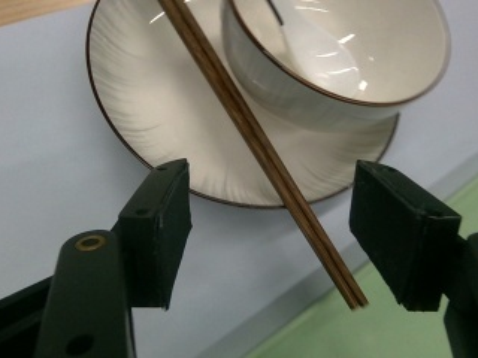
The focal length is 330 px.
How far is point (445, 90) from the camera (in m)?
0.248
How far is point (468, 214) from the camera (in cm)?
21.2
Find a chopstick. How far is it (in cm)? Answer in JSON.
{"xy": [179, 17], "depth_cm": 14.8}
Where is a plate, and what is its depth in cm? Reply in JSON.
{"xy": [169, 121], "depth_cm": 18.3}
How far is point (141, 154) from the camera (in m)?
0.151
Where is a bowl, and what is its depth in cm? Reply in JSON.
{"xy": [389, 33], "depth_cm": 18.1}
